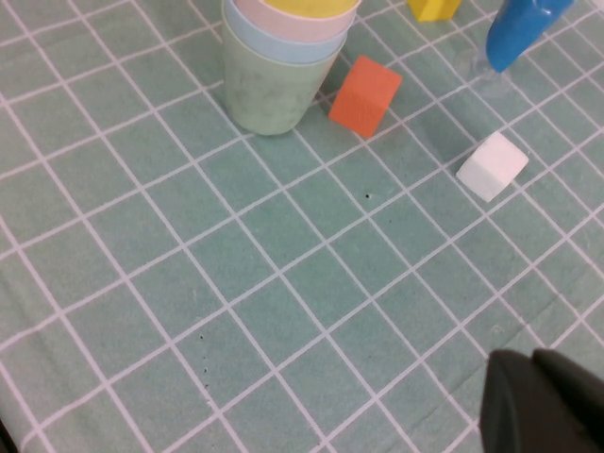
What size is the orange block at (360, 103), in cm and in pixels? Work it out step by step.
Actual size ~ 5.0 cm
Edge pixels: (348, 127), (381, 65)
Size in the image = sqrt((381 - 348)**2 + (127 - 65)**2) = 70 px
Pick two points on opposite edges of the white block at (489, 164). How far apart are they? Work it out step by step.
Actual size ~ 3.3 cm
Edge pixels: (475, 150), (508, 183)
Size in the image = sqrt((508 - 475)**2 + (183 - 150)**2) = 47 px
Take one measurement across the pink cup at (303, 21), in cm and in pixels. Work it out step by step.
Actual size ~ 5.7 cm
Edge pixels: (250, 21), (352, 21)
Size in the image = 352 - 250 = 102 px
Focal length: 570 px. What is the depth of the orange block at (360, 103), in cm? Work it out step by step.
Distance from the camera = focal length * actual size / size in the image = 570 * 5.0 / 70 = 40.7 cm
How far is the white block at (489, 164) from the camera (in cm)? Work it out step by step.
Distance from the camera = focal length * actual size / size in the image = 570 * 3.3 / 47 = 40.0 cm
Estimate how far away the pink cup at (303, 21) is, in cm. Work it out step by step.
Distance from the camera = focal length * actual size / size in the image = 570 * 5.7 / 102 = 31.9 cm
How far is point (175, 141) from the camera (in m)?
0.391
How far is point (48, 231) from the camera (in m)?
0.346
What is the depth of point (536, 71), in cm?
50.1
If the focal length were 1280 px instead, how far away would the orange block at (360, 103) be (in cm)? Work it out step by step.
Distance from the camera = focal length * actual size / size in the image = 1280 * 5.0 / 70 = 91.4 cm
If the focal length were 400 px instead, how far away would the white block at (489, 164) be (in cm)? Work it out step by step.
Distance from the camera = focal length * actual size / size in the image = 400 * 3.3 / 47 = 28.1 cm
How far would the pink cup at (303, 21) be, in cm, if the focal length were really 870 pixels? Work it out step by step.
Distance from the camera = focal length * actual size / size in the image = 870 * 5.7 / 102 = 48.6 cm
